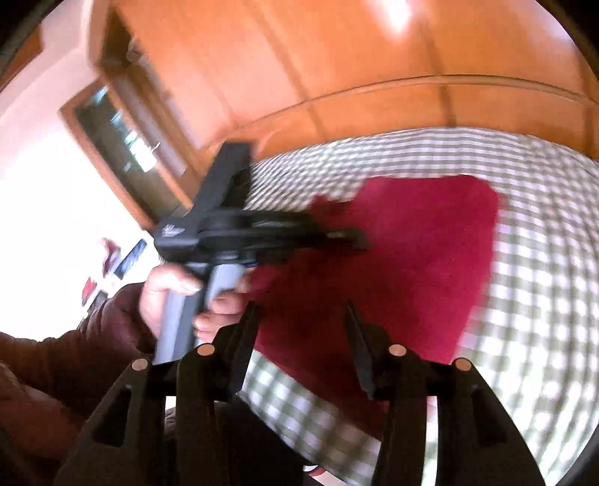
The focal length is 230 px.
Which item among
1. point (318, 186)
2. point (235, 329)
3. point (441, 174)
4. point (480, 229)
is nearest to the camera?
point (235, 329)

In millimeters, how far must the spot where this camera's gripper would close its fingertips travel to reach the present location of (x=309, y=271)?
110

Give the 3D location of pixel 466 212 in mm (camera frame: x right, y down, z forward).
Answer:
(172, -36, 185)

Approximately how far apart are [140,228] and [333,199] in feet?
6.72

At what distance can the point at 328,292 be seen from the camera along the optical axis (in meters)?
0.21

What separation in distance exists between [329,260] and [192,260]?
13.6cm

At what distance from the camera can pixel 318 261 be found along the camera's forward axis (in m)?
0.24

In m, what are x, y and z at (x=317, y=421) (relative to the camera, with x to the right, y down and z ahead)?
(0.015, 0.126, 0.131)

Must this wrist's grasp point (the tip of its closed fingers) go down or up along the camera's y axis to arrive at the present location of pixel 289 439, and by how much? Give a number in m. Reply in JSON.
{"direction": "down", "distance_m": 0.110}

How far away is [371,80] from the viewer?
1.348 ft

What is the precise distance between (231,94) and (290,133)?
0.27 meters

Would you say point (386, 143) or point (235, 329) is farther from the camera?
point (386, 143)

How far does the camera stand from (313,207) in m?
0.32

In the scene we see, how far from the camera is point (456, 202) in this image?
0.20m

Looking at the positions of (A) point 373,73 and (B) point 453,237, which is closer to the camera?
(B) point 453,237

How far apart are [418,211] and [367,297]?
0.11 metres

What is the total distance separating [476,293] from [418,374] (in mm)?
128

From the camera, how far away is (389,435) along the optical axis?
0.04 meters

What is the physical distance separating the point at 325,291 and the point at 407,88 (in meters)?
0.48

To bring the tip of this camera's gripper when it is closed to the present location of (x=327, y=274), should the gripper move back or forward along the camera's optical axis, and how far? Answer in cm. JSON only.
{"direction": "forward", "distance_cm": 9.6}

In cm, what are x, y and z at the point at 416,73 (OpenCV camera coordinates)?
(25.6, -37.8, 33.2)

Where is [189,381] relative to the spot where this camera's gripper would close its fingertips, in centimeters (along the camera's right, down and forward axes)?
(-3.6, 0.7, -7.0)

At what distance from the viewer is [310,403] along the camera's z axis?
144 millimetres

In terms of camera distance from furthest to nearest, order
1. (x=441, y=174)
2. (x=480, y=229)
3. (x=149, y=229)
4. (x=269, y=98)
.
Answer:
1. (x=149, y=229)
2. (x=269, y=98)
3. (x=441, y=174)
4. (x=480, y=229)

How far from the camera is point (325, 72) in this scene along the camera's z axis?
17.87 inches

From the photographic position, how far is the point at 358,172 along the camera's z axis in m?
0.36

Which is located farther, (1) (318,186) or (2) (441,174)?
(1) (318,186)
